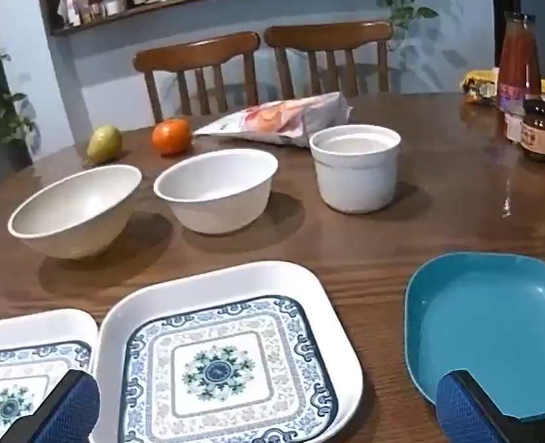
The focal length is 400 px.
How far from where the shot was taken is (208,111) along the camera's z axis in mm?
1360

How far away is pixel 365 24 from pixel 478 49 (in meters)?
0.581

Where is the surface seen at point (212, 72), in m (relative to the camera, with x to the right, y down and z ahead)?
(-0.211, -0.537, 1.361)

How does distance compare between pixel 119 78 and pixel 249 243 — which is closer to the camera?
pixel 249 243

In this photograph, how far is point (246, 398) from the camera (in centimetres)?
20.0

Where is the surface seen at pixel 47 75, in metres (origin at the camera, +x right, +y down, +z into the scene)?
(-0.846, -0.571, 1.283)

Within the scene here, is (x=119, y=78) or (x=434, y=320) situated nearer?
(x=434, y=320)

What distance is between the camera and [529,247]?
0.931 ft

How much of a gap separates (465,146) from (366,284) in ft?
1.041

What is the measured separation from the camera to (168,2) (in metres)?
1.215

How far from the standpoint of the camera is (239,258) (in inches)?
12.77

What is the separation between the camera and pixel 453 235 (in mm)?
313

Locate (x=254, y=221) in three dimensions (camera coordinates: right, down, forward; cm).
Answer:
(-1.7, 0.0, 37.3)

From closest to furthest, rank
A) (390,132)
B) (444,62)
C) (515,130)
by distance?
1. (390,132)
2. (515,130)
3. (444,62)

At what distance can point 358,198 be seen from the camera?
1.143 feet

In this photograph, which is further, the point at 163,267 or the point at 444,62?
the point at 444,62

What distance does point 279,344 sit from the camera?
23.2 centimetres

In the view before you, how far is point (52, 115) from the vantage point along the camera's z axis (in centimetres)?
136.5

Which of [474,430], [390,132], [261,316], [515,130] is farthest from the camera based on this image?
[515,130]

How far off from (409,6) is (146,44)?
1.012m

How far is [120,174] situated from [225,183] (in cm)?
10.9

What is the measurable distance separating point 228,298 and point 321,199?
162 mm

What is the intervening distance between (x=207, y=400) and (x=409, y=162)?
0.359 meters
